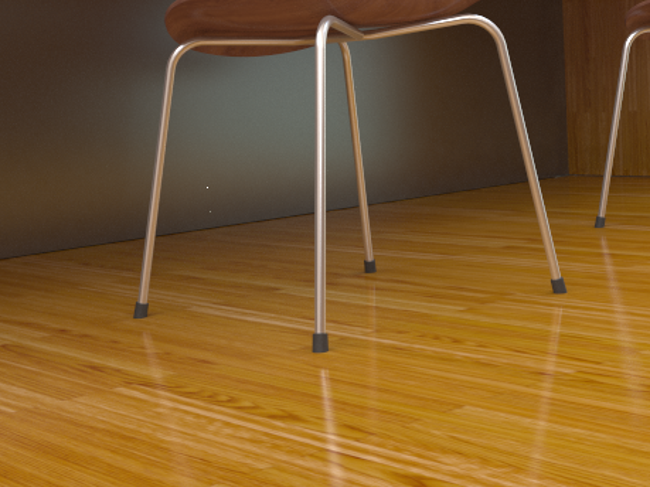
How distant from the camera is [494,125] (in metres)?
3.17

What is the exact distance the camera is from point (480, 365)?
125 cm

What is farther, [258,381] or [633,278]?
[633,278]

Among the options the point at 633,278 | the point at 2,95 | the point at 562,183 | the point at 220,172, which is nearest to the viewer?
the point at 633,278

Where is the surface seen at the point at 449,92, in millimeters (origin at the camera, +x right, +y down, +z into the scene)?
(305, -369, 3059)

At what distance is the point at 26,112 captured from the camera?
2.33m

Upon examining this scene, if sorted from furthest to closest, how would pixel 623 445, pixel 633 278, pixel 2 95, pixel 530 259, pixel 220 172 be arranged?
pixel 220 172 → pixel 2 95 → pixel 530 259 → pixel 633 278 → pixel 623 445

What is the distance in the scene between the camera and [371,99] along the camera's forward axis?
9.48 feet

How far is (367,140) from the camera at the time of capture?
9.48 ft

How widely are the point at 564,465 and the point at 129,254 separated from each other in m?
1.47

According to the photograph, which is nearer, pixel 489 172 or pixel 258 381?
pixel 258 381

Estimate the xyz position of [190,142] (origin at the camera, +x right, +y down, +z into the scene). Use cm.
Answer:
(-27, -21, 257)

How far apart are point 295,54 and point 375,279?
40.8 inches

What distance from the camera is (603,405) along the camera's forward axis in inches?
42.2

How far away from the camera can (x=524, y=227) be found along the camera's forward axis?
7.63 feet

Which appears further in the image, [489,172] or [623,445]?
[489,172]

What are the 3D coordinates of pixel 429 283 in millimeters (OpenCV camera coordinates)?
(147, 56, 1756)

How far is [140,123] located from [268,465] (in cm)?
161

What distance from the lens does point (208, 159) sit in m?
2.60

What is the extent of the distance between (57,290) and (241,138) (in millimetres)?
841

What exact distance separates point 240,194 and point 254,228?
0.12 meters

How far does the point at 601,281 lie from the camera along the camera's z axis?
1691mm

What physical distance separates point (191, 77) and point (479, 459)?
1738mm
